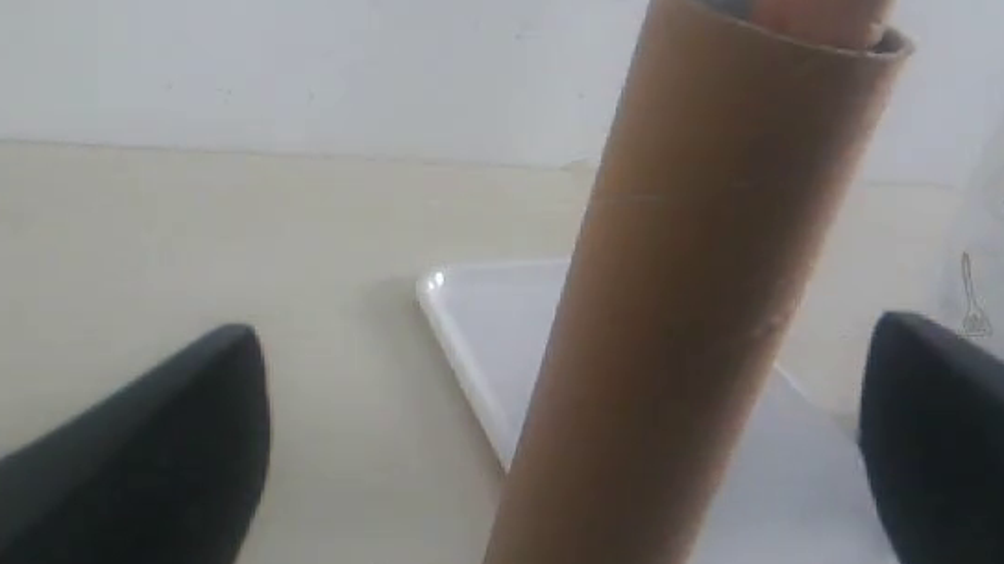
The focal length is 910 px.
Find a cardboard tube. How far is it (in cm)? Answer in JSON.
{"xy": [742, 128], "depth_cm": 16.2}
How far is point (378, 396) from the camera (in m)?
0.45
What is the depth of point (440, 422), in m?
0.45
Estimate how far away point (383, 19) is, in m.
0.64
